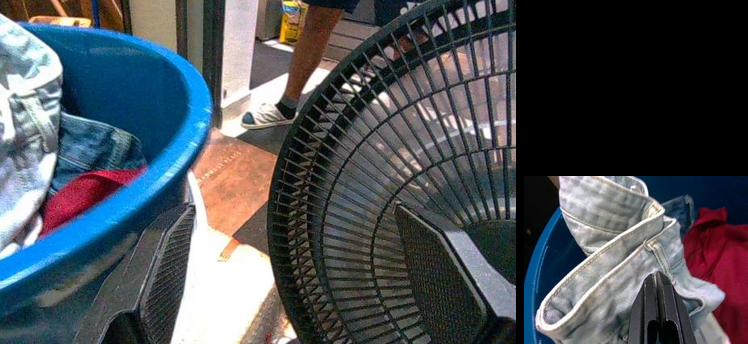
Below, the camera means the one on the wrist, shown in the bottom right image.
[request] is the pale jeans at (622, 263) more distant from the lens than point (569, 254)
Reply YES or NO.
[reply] NO
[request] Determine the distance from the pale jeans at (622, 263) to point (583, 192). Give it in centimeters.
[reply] 6.6cm
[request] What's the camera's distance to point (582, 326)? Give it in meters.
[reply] 0.089m
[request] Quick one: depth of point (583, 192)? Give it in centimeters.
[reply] 11.6cm
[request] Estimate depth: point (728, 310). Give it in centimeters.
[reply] 17.6cm
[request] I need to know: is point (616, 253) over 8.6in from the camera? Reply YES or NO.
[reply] NO
